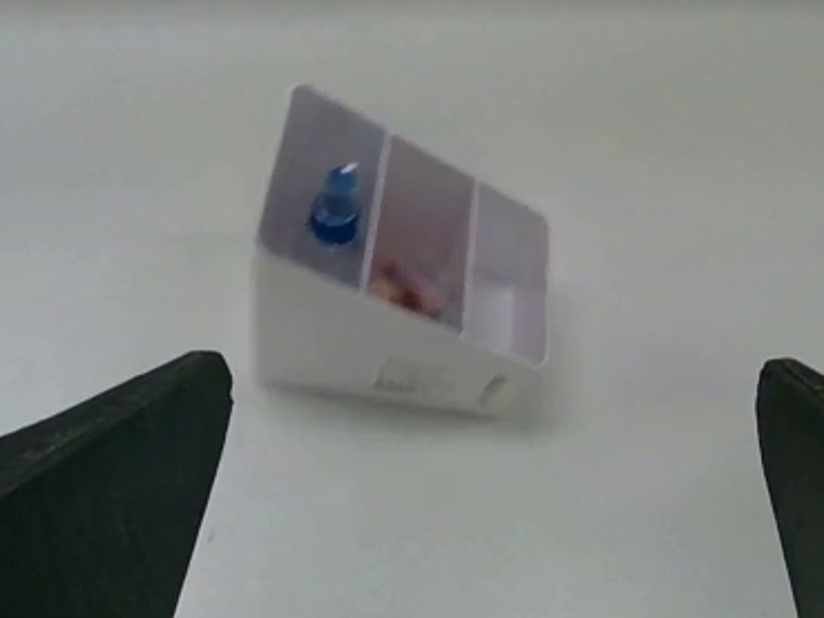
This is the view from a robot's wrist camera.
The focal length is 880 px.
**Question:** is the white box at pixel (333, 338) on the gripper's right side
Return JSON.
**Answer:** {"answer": false}

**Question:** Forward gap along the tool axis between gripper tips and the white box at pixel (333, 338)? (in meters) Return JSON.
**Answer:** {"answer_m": 0.155}

